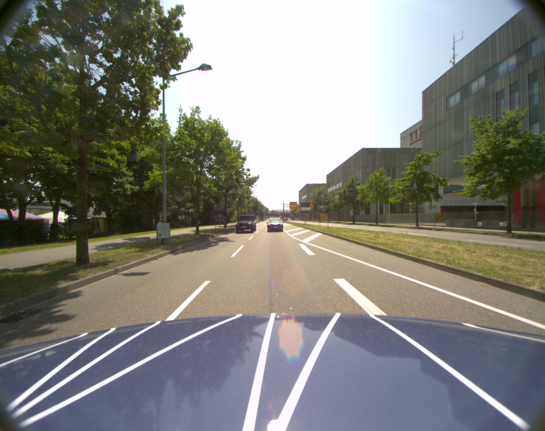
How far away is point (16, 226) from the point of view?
14145mm

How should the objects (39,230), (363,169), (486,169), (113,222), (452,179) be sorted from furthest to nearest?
(363,169) > (452,179) > (113,222) > (486,169) > (39,230)

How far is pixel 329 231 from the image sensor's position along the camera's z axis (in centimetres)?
1675

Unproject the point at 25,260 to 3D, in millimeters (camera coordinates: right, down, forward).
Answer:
(-9435, 1630, 7281)

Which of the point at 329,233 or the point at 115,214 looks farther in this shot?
the point at 115,214

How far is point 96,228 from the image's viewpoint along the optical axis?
2061 centimetres

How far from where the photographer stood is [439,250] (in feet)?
25.1

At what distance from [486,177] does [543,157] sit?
346 cm

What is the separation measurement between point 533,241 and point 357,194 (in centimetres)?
3427

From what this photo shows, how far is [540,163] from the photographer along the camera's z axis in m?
13.6

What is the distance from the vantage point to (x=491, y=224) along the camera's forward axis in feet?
75.8

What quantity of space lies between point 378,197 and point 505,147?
18688 mm

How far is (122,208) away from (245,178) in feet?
44.7

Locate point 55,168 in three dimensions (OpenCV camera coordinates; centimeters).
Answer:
(-1295, -292, 1137)

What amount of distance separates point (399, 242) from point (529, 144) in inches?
689

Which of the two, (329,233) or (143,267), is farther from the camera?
(329,233)

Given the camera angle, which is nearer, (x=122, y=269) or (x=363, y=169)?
(x=122, y=269)

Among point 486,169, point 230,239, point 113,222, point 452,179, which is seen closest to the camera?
point 230,239

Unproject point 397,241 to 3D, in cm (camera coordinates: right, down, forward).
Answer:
(673, 129, 1041)

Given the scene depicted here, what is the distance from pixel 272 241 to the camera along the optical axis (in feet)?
42.7

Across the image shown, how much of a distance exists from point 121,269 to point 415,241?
510 inches

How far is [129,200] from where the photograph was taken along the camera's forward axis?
21507 mm

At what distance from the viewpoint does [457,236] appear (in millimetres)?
15859
